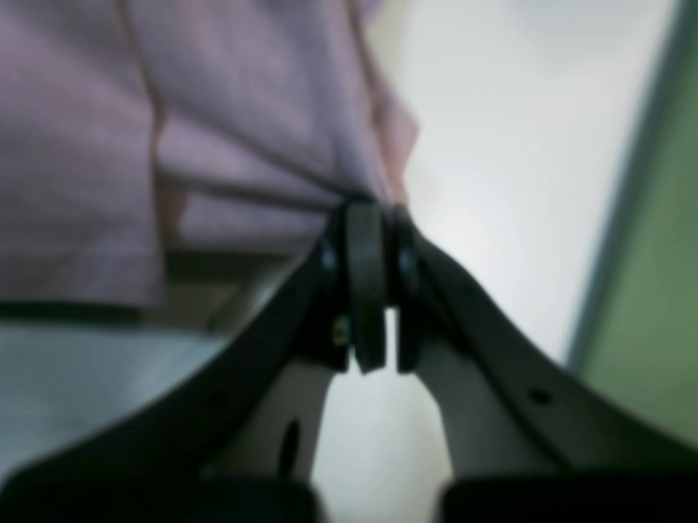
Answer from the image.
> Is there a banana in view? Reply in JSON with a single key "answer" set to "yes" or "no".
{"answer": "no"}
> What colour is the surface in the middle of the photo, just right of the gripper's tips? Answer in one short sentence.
The surface there is white or off-white.
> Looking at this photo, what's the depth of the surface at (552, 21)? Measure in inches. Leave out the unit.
5.8
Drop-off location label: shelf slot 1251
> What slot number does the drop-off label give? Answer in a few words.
Slot 1251
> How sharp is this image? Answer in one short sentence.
The image is quite blurry overall, with soft edges throughout.
